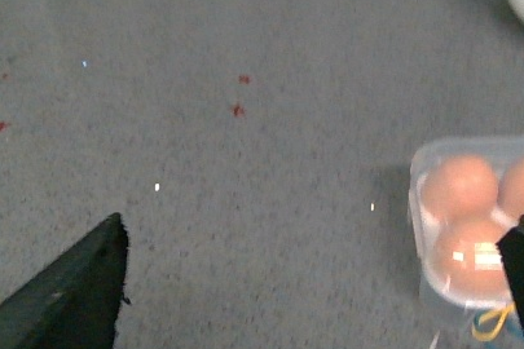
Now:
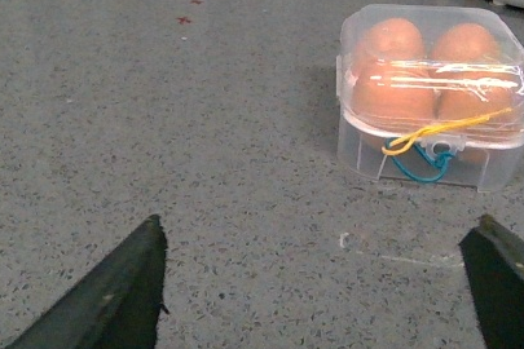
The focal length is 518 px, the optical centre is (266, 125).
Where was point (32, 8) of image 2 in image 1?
[87, 110]
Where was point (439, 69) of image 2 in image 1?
hidden
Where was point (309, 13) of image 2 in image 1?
[360, 82]
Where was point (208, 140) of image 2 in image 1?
[293, 290]
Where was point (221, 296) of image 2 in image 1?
out of view
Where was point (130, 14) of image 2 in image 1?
[183, 107]
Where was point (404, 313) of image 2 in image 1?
out of view
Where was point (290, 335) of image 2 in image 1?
out of view
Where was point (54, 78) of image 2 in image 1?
[131, 215]
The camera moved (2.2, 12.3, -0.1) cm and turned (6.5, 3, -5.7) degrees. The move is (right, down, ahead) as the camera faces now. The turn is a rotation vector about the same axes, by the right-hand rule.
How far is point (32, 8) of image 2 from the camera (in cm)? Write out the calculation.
In image 1: (87, 110)
Lens distortion: small
Without the rotation = (87, 110) rotated by (-6.5, -3, 5.7) degrees = (55, 150)
Shift in y = 150 − 8 = 142 px
Pixels from centre = 150 − 125 = 25 px
Depth = (focal length × move down − pixels from centre × move ahead) ÷ shift = (518 × 12.3 − 25 × (-0.1)) ÷ 142 = (6371.4 − (-2.5)) ÷ 142 = 6373.9 ÷ 142 = 44.9 cm
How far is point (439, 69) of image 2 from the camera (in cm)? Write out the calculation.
In image 1: hidden, so can't triangulate
Depth ≈ 25.2 cm
